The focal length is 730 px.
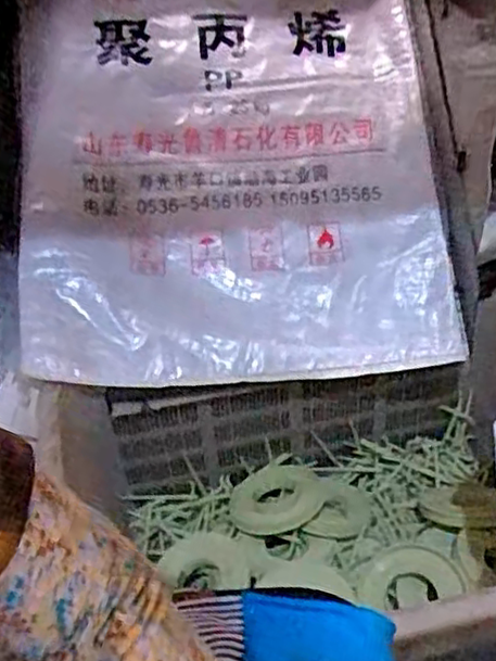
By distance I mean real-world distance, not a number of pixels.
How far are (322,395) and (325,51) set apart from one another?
500mm

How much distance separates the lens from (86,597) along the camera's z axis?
0.34 m

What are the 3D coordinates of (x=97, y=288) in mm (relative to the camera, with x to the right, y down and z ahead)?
(-193, -53, 943)

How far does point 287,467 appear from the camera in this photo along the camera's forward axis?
3.387 feet

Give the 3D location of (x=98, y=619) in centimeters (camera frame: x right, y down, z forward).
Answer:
(-7.3, 14.0, 34.5)

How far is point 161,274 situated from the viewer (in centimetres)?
97.6

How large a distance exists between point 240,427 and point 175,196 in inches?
12.74

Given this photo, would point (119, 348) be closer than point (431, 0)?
Yes

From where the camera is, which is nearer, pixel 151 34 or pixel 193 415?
pixel 193 415

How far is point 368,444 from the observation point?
105.6cm

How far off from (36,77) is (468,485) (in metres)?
0.82

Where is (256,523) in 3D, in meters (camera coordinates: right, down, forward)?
(0.012, 0.254, 0.938)

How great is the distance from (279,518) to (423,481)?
0.24 metres

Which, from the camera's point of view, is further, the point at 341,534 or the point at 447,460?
the point at 447,460

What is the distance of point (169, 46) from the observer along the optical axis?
3.502 ft

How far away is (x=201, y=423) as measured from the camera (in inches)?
38.34

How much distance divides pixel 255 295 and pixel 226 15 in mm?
406

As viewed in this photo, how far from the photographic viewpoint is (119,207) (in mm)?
994

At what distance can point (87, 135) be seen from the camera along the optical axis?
101.4 centimetres

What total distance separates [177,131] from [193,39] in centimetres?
14.3

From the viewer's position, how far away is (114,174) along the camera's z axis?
3.294ft
